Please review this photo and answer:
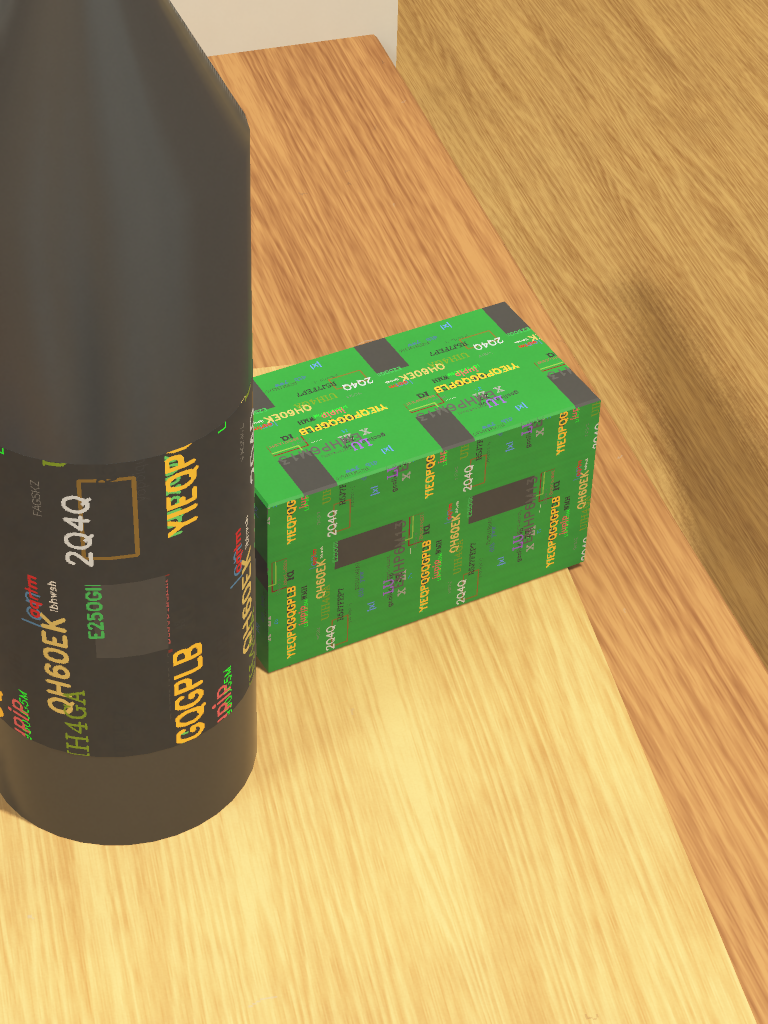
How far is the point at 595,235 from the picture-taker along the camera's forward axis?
7.649 ft

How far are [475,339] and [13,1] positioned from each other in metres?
0.280

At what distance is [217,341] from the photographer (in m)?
0.665

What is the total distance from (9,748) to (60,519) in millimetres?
109

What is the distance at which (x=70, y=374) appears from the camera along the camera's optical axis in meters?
0.650

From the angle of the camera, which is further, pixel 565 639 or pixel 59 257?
pixel 565 639

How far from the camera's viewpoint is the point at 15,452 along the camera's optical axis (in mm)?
673

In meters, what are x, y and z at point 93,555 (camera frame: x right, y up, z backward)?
(-0.082, -0.012, -0.691)

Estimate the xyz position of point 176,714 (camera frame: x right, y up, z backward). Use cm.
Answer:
(-6.3, -6.1, -74.0)

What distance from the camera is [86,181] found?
2.024 ft

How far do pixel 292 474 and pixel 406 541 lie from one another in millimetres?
53

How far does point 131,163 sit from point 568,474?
270mm

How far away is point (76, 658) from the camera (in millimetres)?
718

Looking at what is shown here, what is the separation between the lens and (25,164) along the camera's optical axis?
0.617 metres

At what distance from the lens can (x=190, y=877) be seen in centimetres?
76.1

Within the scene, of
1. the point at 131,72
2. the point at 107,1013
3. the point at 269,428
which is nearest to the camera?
the point at 131,72
